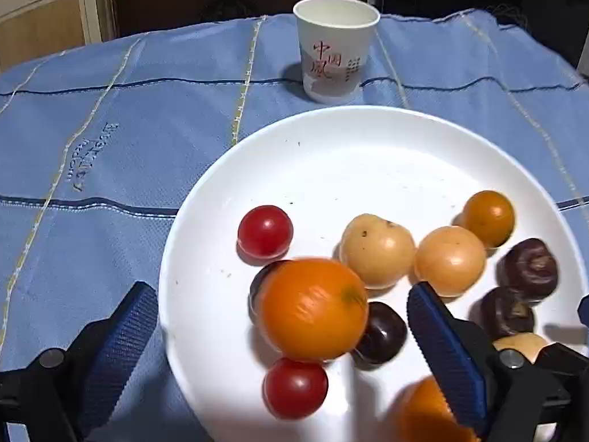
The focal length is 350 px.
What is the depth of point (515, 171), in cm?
21.5
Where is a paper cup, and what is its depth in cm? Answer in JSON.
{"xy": [335, 27], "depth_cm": 24.4}
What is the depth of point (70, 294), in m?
0.195
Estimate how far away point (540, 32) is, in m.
1.084
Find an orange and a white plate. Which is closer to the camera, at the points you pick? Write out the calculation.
Orange: at (313, 303), depth ≈ 13.0 cm
White plate: at (329, 166), depth ≈ 24.8 cm
Comparison: 13.0 < 24.8
Answer: orange
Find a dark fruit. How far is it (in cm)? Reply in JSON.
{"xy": [383, 339], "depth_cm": 15.1}
